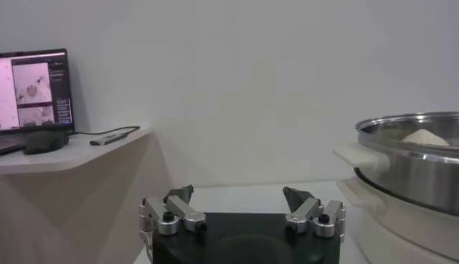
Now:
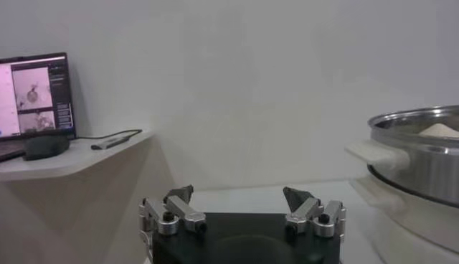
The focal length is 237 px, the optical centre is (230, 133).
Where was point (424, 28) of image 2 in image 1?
[415, 35]
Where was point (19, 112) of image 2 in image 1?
[19, 106]
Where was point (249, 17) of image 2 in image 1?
[247, 19]
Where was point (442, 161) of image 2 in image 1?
[420, 166]
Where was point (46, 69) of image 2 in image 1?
[46, 64]
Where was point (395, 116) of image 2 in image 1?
[382, 121]
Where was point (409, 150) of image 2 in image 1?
[390, 154]
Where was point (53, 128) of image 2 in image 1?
[52, 122]
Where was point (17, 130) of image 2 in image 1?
[16, 123]
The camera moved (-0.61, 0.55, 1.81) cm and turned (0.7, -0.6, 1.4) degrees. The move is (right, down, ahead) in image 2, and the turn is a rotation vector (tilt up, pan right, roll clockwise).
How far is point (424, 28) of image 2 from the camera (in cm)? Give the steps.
Same point in image 1: (415, 35)
Lens distortion: small
Corrected for the turn = (415, 35) rotated by (-0.7, 0.6, -1.4) degrees = (416, 33)
Parallax in x = 416 - 424 = -8 px, too small to triangulate
Depth ≈ 60.9 cm
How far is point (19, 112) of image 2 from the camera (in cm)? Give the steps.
Same point in image 1: (19, 106)
Lens distortion: small
Corrected for the turn = (19, 106) rotated by (-0.7, 0.6, -1.4) degrees = (23, 114)
Parallax in x = 23 - 19 = 4 px, too small to triangulate
Depth ≈ 70.6 cm
